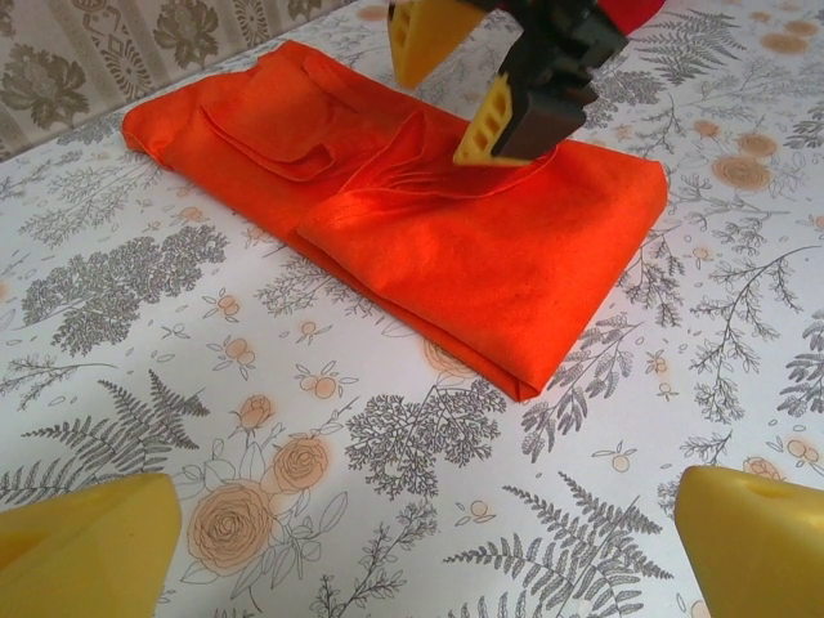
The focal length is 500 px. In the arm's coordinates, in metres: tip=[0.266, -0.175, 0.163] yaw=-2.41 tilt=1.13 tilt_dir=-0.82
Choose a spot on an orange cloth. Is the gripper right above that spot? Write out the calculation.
Orange cloth: at (498, 263)
Where the gripper would land: (441, 613)
Gap right in the image ≈ 0.039 m
Gap up in the image ≈ 0.165 m
Image right, in the arm's axes = (cos(yaw), sin(yaw)) = (cos(-2.41), sin(-2.41)) = (-0.744, -0.668)
Image up, in the arm's axes = (-sin(yaw), cos(yaw)) = (0.668, -0.744)
Move = gap right · image right + gap up · image up = 0.039 · (-0.744, -0.668) + 0.165 · (0.668, -0.744) = (0.081, -0.149) m
Goal = tip + move = (0.266, -0.175) + (0.081, -0.149) = (0.347, -0.324) m
Length of the move = √(0.081² + (-0.149)²) = 0.170 m
Lined up (within 0.02 m)? 0.170 ≥ 0.02, so no
